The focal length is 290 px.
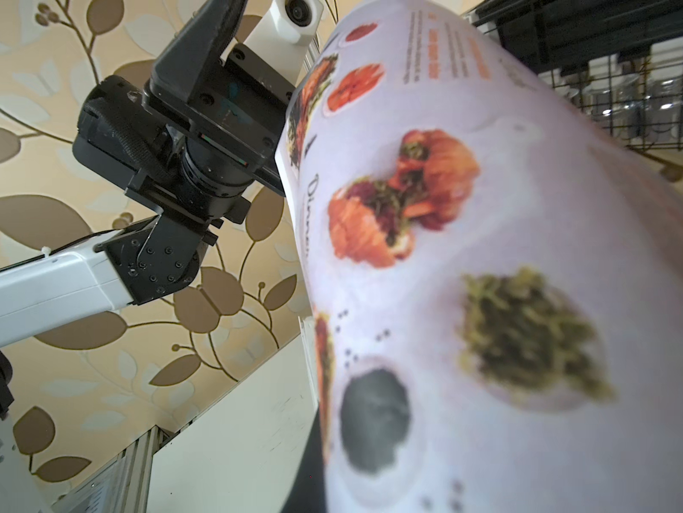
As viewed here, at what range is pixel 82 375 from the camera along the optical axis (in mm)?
588

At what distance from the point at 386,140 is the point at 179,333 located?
2.419 ft

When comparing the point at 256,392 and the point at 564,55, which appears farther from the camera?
the point at 256,392

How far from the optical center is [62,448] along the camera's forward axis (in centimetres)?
59.8

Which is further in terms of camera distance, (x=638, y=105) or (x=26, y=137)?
(x=26, y=137)

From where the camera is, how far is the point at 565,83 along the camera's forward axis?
0.548ft

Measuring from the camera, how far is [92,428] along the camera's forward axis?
61.6 centimetres

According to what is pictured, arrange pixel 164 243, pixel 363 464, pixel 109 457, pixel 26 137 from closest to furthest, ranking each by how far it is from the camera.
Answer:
pixel 363 464
pixel 164 243
pixel 26 137
pixel 109 457

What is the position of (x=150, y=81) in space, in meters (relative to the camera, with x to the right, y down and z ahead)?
(-0.106, -0.090, 0.154)

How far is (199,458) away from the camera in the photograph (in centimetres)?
55.6

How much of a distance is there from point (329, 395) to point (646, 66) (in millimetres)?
202

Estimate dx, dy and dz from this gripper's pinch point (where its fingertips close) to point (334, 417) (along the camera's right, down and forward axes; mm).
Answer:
(1, -18, -36)

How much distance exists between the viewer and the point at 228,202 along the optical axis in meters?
0.243

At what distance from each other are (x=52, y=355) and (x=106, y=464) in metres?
0.272

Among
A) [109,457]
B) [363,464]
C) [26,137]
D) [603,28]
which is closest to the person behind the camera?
[363,464]

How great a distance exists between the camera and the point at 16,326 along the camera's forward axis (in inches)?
9.35

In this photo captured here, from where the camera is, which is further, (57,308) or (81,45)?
(81,45)

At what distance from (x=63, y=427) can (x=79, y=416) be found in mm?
31

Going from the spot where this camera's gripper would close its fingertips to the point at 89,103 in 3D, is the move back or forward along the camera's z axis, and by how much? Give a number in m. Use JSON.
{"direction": "forward", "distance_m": 0.099}

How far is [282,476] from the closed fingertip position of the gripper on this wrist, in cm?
45.9

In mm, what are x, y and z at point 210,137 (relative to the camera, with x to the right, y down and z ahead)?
(-80, -67, 170)

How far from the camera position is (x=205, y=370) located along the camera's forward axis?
70.6 centimetres

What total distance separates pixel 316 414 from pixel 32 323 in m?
0.305

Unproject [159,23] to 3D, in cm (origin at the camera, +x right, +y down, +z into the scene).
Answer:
(-36.9, -43.8, 56.0)

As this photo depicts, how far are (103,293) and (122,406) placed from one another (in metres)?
0.556

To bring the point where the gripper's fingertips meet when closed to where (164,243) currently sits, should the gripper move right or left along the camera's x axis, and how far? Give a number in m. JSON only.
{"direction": "left", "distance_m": 0.151}

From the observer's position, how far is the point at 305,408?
0.535 meters
